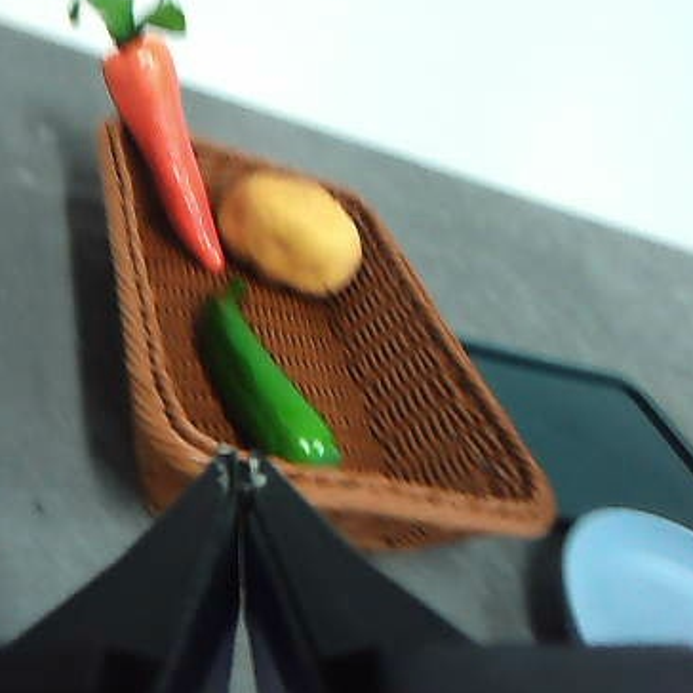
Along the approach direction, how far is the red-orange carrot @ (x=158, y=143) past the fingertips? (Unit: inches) 14.9 inches ahead.
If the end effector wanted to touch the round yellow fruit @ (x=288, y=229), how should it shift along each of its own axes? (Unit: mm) The TCP reaches the round yellow fruit @ (x=288, y=229) after a tool-frame translation of 28 millimeters to the right, 62 millimeters down and 370 millimeters forward.
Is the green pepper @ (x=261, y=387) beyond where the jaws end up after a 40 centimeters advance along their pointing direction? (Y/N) N
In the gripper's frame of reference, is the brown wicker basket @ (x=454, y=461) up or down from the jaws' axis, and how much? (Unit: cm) The TCP, moving up or down in the tool frame to center on the brown wicker basket @ (x=454, y=461), needs to go 14.4 centimeters down.
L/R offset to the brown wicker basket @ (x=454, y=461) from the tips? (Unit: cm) 10.2 centimeters to the right, approximately.
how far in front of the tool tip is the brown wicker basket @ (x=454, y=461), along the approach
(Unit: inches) I'd say 9.7 inches.
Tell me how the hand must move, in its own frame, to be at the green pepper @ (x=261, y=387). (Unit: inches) The TCP reaches the green pepper @ (x=261, y=387) after a tool-frame translation of 0.4 inches to the right, 4.0 inches down and 9.4 inches forward.
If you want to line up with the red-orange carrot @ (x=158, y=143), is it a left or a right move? I'd say left.
